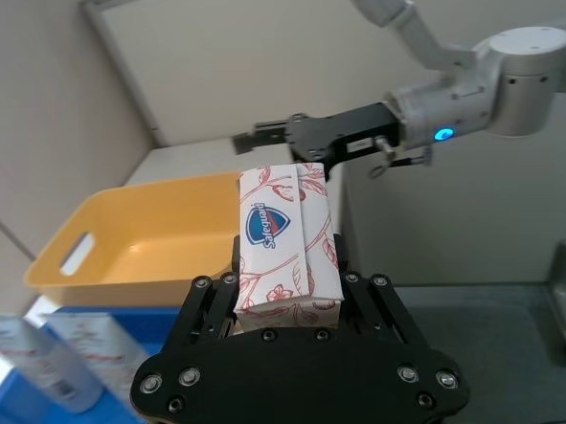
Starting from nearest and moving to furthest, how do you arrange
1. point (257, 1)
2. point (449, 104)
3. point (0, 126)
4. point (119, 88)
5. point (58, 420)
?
point (449, 104)
point (58, 420)
point (0, 126)
point (257, 1)
point (119, 88)

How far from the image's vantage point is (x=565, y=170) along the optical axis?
943 mm

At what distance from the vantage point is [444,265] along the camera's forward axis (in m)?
1.231

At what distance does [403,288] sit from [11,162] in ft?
4.116

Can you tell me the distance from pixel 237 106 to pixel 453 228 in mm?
712

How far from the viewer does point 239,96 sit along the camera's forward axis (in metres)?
0.901

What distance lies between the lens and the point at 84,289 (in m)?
0.458

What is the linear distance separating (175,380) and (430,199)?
3.433 feet

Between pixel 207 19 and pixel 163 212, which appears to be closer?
pixel 163 212

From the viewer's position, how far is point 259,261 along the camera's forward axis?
0.142 m

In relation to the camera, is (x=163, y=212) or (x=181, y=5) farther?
(x=181, y=5)

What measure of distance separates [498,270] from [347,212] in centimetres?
55.4

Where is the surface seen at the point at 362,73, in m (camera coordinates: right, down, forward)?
(0.174, -0.305, 0.826)

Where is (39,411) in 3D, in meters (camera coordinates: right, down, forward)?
(-0.298, 0.244, 0.452)

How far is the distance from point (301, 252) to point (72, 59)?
2.760ft

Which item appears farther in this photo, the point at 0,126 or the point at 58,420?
the point at 0,126

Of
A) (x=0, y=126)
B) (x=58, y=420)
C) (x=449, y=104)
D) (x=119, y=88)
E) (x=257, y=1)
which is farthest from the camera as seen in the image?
(x=119, y=88)

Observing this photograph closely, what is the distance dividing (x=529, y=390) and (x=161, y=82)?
50.71 inches

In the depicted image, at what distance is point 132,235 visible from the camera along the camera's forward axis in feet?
1.900

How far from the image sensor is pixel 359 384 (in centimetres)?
10.0

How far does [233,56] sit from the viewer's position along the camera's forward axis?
2.741 feet

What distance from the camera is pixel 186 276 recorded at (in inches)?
20.84

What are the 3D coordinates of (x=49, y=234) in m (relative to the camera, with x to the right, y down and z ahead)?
(-0.442, 0.042, 0.697)
